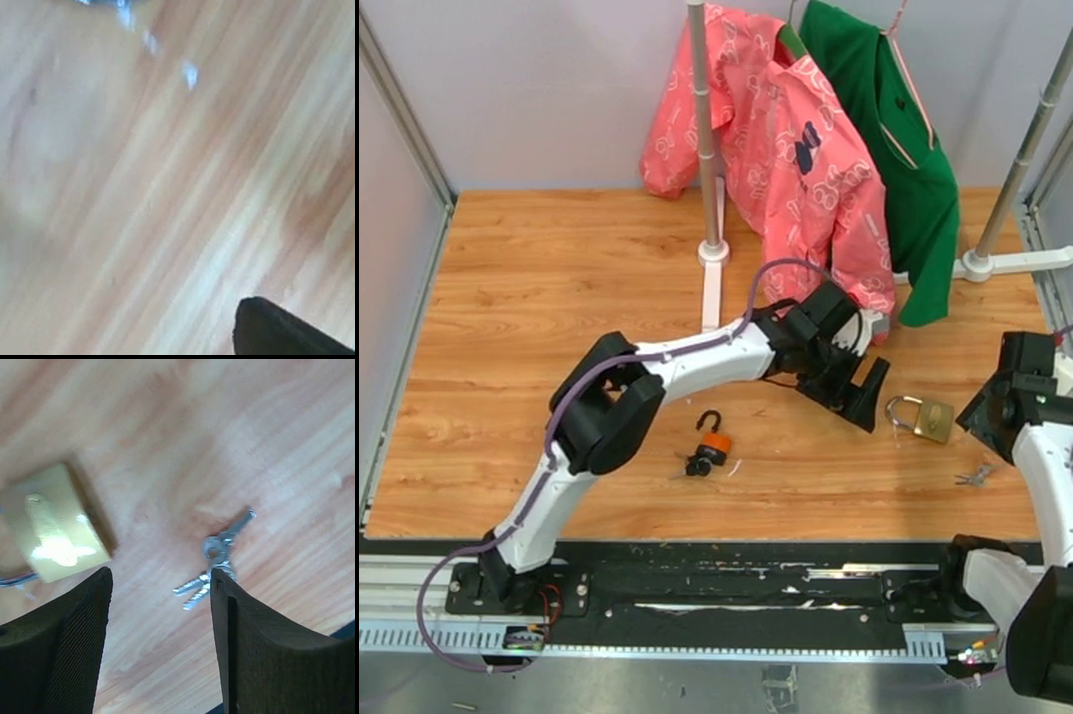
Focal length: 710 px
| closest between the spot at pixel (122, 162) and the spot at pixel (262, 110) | spot at pixel (122, 162) |
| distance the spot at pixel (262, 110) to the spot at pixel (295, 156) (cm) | 2.4 |
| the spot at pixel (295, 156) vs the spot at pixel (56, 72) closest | spot at pixel (56, 72) |
